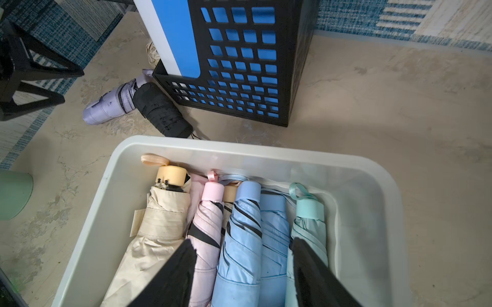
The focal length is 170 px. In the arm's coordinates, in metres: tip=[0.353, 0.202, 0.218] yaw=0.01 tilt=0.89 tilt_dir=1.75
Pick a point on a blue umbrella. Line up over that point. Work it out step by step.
Blue umbrella: at (275, 238)
Going straight down, the gripper lands at: (266, 240)
Error right in the image: about 0.012 m
Error up in the image: about 0.003 m
Image right, in the arm's axes = (cos(yaw), sin(yaw)) = (cos(0.01), sin(0.01)) = (1.000, 0.010)
Image up, in the arm's axes = (-sin(yaw), cos(yaw)) = (-0.010, 1.000)
Move = error right * image right + error up * image up = 0.012 * (1.000, 0.010) + 0.003 * (-0.010, 1.000) = (0.012, 0.003) m
Goal = tip + move = (0.353, 0.202) + (0.012, 0.003) = (0.365, 0.205) m
Distance to move = sqrt(0.012^2 + 0.003^2) = 0.012 m
Lined up already (within 0.02 m)? 0.012 < 0.02, so yes
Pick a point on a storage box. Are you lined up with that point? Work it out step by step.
Storage box: at (356, 189)
Going straight down, the gripper lands at: (266, 240)
Error right in the image: about 0.098 m
Error up in the image: about 0.048 m
Image right, in the arm's axes = (cos(yaw), sin(yaw)) = (cos(0.01), sin(0.01)) = (1.000, 0.010)
Image up, in the arm's axes = (-sin(yaw), cos(yaw)) = (-0.010, 1.000)
Move = error right * image right + error up * image up = 0.098 * (1.000, 0.010) + 0.048 * (-0.010, 1.000) = (0.098, 0.049) m
Goal = tip + move = (0.353, 0.202) + (0.098, 0.049) = (0.451, 0.251) m
Distance to move = sqrt(0.098^2 + 0.049^2) = 0.110 m
Lined up (within 0.02 m)? 0.110 >= 0.02, so no
